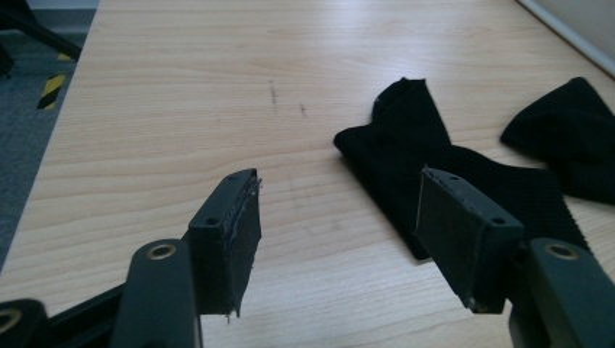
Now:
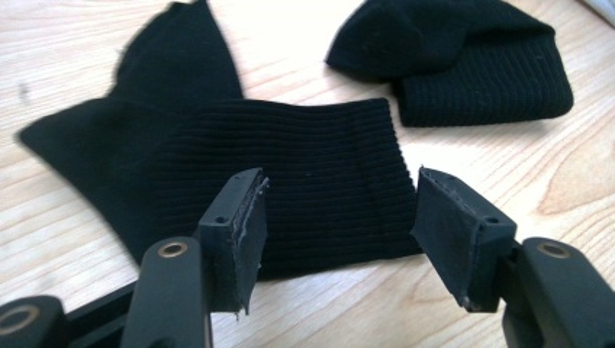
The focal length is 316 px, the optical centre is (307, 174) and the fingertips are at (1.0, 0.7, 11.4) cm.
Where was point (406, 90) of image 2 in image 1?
[569, 169]
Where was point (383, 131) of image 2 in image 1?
[552, 191]
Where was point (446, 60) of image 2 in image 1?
[599, 155]
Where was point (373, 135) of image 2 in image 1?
[545, 192]
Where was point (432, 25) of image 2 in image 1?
[593, 131]
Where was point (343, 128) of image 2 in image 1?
[523, 183]
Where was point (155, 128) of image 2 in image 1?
[401, 151]
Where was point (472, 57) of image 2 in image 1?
out of view
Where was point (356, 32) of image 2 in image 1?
[531, 124]
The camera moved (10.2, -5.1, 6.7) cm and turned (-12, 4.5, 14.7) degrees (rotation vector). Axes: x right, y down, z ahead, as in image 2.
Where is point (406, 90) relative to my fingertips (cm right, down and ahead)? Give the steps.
Same point in image 1: (569, 169)
Lens distortion: small
With the camera's turn undone = (569, 169) rotated by (12, -4.5, -14.7) degrees = (523, 41)
Parallax in x = 523 - 406 = 117 px
Pixels from centre = 523 - 307 = 216 px
Depth = (focal length * move right - pixels from centre * move ahead) / parallax = (316 * 10.2 - 216 * 6.7) / 117 = (3223.2 - 1447.2) / 117 = 1776 / 117 = 15.2 cm
Right of the camera = (x - centre x) * depth / focal length = (406 - 307) * 15.2 / 316 = 4.8 cm
Down from the camera = (y - centre y) * depth / focal length = (90 - 174) * 15.2 / 316 = -4.0 cm
From the fingertips = (right, down, depth) - fingertips = (4.8, -4.0, 15.2) - (1.0, 0.7, 11.4) = (3.8, -4.7, 3.8) cm
If I closed now, would that point be between the fingertips? no
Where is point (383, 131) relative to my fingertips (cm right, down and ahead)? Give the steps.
Same point in image 1: (552, 191)
Lens distortion: small
With the camera's turn undone = (552, 191) rotated by (12, -4.5, -14.7) degrees = (509, 67)
Parallax in x = 509 - 383 = 126 px
Pixels from centre = 509 - 307 = 202 px
Depth = (focal length * move right - pixels from centre * move ahead) / parallax = (316 * 10.2 - 202 * 6.7) / 126 = (3223.2 - 1353.4) / 126 = 1869.8 / 126 = 14.8 cm
Right of the camera = (x - centre x) * depth / focal length = (383 - 307) * 14.8 / 316 = 3.6 cm
Down from the camera = (y - centre y) * depth / focal length = (131 - 174) * 14.8 / 316 = -2.0 cm
From the fingertips = (right, down, depth) - fingertips = (3.6, -2.0, 14.8) - (1.0, 0.7, 11.4) = (2.6, -2.7, 3.4) cm
If I closed now, would that point be between the fingertips? no
